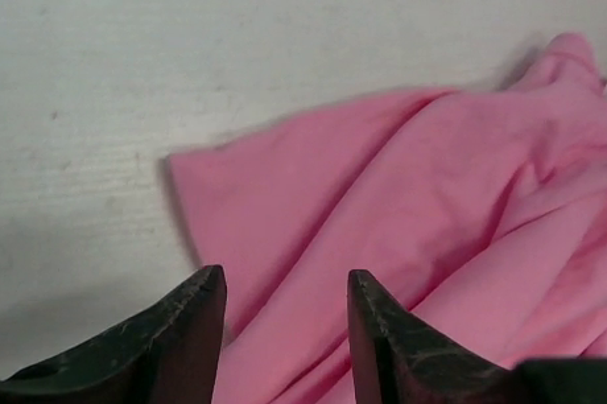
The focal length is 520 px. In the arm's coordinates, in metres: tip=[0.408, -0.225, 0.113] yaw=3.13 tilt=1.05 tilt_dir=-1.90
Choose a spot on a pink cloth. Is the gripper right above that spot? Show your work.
Pink cloth: pixel (516, 210)
Where the gripper would land: (190, 273)
Gap right in the image ≈ 0.169 m
Gap up in the image ≈ 0.034 m
Image right, in the arm's axes = (cos(yaw), sin(yaw)) = (cos(3.13), sin(3.13)) = (-1.000, 0.012)
Image up, in the arm's axes = (-sin(yaw), cos(yaw)) = (-0.012, -1.000)
Move = gap right × image right + gap up × image up = 0.169 × (-1.000, 0.012) + 0.034 × (-0.012, -1.000) = (-0.169, -0.032) m
New position = tip + move = (0.408, -0.225) + (-0.169, -0.032) = (0.239, -0.257) m
Distance to move = √((-0.169)² + (-0.032)²) = 0.172 m
Lined up (within 0.02 m)? 0.172 ≥ 0.02, so no
